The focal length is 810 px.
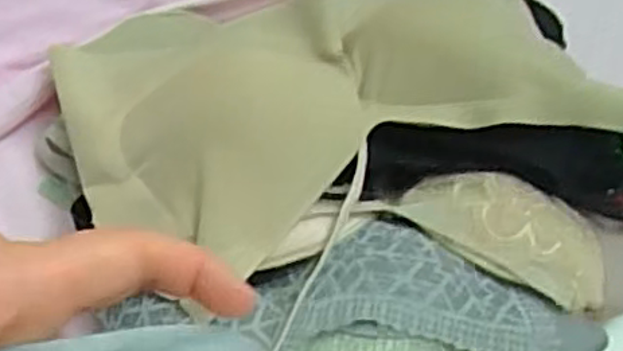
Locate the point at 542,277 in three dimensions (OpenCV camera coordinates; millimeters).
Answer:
(128, 57, 455)

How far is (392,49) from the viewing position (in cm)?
49.9

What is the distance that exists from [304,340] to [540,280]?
0.138m

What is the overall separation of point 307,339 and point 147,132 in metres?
0.153

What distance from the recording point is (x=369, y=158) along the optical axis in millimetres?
462

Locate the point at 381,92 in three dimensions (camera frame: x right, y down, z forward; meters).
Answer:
(0.041, -0.050, 0.486)

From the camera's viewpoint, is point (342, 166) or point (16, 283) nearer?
point (16, 283)

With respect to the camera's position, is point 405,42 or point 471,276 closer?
point 471,276

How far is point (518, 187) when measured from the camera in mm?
486

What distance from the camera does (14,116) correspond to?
1.808 ft

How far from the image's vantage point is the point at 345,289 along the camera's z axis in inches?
16.66

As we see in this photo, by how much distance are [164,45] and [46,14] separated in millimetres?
112

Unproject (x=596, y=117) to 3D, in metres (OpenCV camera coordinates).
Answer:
(0.163, -0.033, 0.476)

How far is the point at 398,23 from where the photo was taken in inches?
20.25

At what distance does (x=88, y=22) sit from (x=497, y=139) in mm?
302

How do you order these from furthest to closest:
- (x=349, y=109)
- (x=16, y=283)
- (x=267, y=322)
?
1. (x=349, y=109)
2. (x=267, y=322)
3. (x=16, y=283)

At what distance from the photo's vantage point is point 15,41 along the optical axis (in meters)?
0.566

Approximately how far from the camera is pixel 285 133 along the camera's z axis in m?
0.444

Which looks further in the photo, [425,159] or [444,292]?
[425,159]

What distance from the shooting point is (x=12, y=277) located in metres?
0.216

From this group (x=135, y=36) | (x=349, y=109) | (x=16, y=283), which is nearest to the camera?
(x=16, y=283)

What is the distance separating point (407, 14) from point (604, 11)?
1.085 feet

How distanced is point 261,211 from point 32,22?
26.0 centimetres
